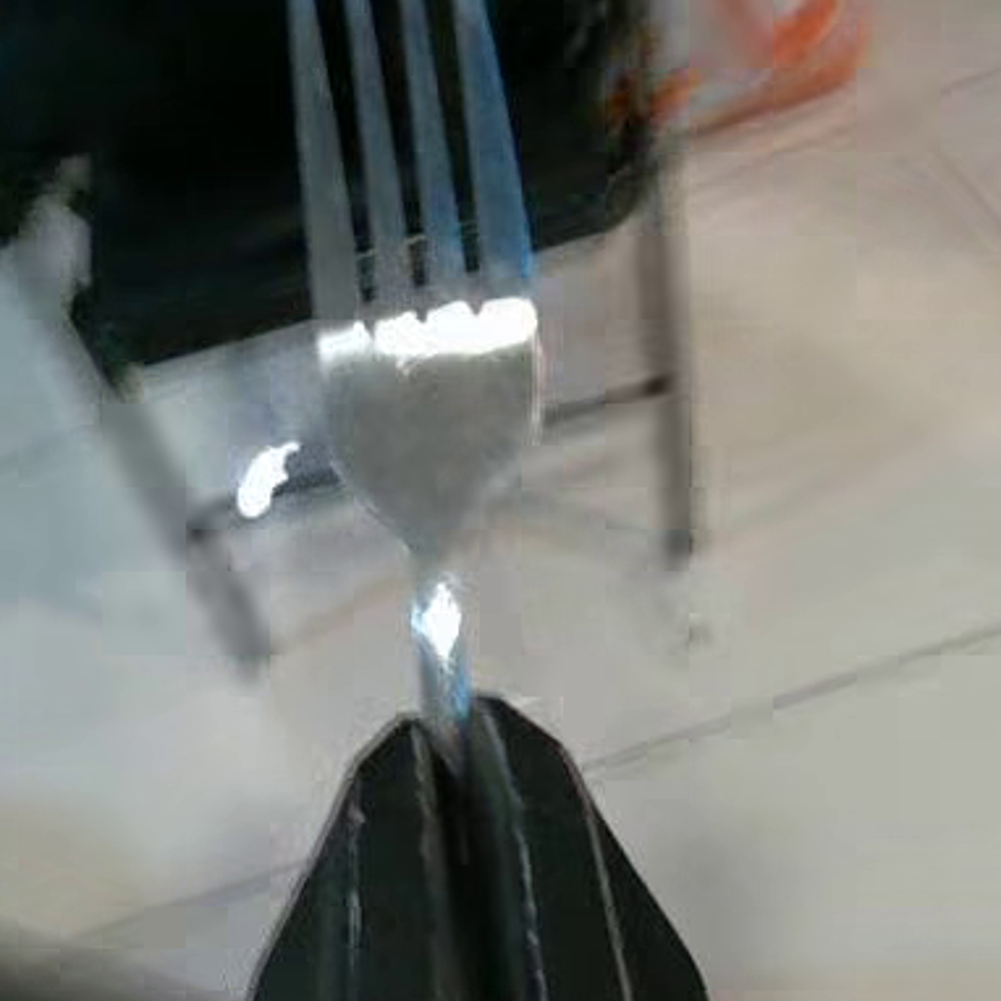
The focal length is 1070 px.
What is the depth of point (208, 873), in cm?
88.3
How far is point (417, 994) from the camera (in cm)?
6.8
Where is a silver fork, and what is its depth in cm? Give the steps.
Pixel: (433, 365)
Endpoints: (322, 379), (539, 358)
Size in pixels = √((539 - 322)² + (379 - 358)²) = 218 px
Physical size ≈ 2.4 cm
Depth = focal length × physical size / size in pixels = 1070 × 2.4 / 218 = 11.8 cm
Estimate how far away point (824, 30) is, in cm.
94.8
